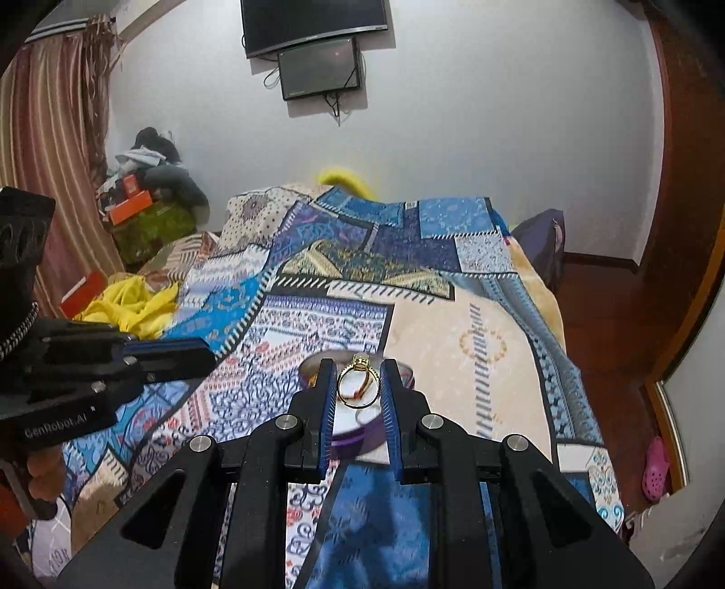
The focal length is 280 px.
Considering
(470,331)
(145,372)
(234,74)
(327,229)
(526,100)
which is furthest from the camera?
(234,74)

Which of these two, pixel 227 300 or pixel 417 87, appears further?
pixel 417 87

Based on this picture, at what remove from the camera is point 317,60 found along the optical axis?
94.3cm

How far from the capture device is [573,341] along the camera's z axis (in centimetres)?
93.8

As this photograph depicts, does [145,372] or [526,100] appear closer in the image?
[145,372]

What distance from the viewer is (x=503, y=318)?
305 millimetres

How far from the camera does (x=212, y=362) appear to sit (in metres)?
0.134

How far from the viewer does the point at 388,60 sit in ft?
3.123

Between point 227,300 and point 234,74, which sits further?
point 234,74

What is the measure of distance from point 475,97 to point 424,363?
135.1 centimetres

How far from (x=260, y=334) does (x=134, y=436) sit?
0.191m

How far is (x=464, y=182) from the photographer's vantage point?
126.4cm

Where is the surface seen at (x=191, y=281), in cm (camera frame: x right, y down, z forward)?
(-42.6, -4.8, 65.6)

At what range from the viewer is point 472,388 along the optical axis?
0.745 feet

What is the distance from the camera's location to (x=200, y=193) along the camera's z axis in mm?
1494

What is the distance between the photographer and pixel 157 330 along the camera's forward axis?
501mm

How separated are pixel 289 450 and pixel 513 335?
28.6 cm

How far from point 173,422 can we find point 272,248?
43.0cm

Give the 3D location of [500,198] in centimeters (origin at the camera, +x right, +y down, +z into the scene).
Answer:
(78.1, -53.5, 126.7)

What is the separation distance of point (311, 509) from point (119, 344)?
16.5 cm

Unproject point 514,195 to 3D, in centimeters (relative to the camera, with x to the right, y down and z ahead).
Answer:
(86.1, -55.7, 123.4)

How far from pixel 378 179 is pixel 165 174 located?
124.7 cm

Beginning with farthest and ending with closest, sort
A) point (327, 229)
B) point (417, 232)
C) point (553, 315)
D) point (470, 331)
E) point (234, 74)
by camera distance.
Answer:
point (234, 74)
point (417, 232)
point (327, 229)
point (553, 315)
point (470, 331)
